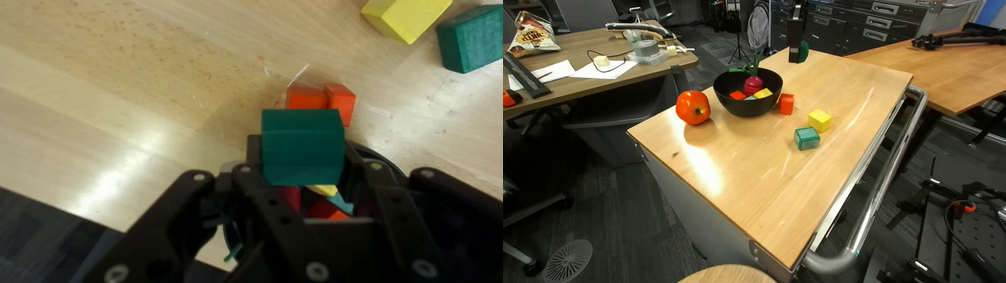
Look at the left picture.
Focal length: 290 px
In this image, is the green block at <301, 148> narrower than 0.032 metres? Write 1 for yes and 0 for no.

0

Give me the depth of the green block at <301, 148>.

Roughly 5.8 inches from the viewpoint.

